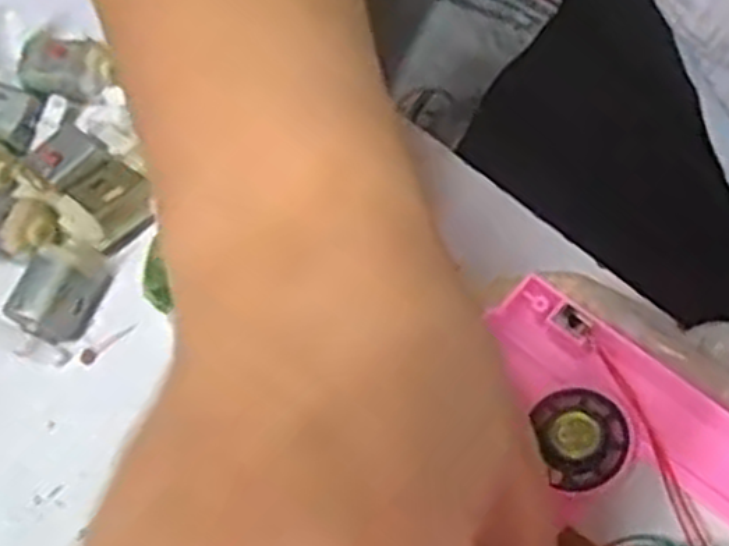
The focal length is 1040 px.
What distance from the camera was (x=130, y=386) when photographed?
1.152 ft

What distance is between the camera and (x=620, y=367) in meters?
0.281

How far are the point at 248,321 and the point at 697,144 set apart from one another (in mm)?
308

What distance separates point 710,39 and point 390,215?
12.8 centimetres

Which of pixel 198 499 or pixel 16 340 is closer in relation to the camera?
pixel 198 499

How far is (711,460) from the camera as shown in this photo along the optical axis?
0.269 metres

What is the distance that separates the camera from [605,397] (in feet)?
0.906

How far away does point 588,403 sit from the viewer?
0.275 m

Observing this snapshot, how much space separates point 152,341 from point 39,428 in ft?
0.132

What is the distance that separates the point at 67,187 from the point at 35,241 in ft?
0.064

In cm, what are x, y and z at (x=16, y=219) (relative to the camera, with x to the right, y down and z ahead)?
(-10.0, -1.5, 36.1)

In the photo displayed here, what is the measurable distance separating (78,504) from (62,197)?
0.316 ft

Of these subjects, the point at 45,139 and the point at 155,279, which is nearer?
the point at 155,279

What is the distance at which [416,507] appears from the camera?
0.176 m

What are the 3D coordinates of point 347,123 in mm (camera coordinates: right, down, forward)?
(-1, -32, 233)

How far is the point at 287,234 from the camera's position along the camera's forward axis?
21.9cm

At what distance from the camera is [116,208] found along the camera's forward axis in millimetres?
360

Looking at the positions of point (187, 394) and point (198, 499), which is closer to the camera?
point (198, 499)

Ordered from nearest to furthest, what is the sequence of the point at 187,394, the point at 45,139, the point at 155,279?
the point at 187,394 → the point at 155,279 → the point at 45,139

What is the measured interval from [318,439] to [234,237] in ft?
0.181

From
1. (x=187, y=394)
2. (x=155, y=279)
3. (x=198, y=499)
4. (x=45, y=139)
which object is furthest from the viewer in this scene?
(x=45, y=139)

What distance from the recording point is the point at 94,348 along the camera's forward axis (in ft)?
1.171

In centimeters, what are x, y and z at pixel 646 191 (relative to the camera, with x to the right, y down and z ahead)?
(13.0, -3.8, 46.7)
